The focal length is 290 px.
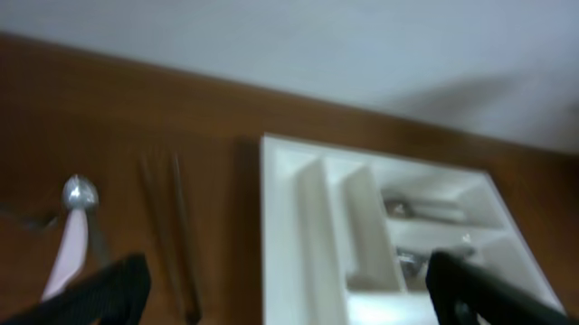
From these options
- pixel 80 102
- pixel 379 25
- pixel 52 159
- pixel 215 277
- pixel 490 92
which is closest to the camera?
pixel 215 277

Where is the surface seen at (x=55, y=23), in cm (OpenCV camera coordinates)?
(-37.2, -22.4, 46.1)

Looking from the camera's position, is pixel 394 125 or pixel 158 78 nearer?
pixel 158 78

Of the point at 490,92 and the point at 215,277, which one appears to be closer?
the point at 215,277

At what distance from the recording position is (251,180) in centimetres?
44.5

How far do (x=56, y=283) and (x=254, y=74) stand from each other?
43.2 centimetres

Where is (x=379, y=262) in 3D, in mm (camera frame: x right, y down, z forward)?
(121, 134, 398)

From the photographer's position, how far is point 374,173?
46.7 cm

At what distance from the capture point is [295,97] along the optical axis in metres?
0.602

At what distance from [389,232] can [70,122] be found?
47.2 cm

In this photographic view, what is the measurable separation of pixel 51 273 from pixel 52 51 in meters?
0.377

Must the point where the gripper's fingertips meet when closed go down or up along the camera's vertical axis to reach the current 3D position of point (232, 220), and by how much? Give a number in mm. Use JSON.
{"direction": "down", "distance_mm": 43}

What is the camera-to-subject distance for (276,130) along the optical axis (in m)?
0.526

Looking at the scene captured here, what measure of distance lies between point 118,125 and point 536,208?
826 mm

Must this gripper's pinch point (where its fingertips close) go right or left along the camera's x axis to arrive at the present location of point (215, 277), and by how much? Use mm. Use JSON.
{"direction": "left", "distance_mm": 87}

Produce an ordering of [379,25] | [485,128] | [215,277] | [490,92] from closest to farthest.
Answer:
[215,277] → [379,25] → [490,92] → [485,128]

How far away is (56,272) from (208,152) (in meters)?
0.231

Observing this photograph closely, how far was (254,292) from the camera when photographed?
349 millimetres

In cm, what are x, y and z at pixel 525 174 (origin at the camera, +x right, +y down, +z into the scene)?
(56.6, 2.7, 69.9)

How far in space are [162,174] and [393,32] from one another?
45.0cm

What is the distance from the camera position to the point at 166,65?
0.534 meters

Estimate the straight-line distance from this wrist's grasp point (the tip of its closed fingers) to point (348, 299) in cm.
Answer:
27.6

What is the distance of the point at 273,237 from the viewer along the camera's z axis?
346 millimetres

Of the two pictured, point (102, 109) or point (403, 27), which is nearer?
point (102, 109)

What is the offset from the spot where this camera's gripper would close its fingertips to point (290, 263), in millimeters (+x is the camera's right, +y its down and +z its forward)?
(2, 97, 289)

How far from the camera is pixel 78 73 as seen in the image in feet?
1.522

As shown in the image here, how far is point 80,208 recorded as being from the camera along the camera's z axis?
0.342 metres
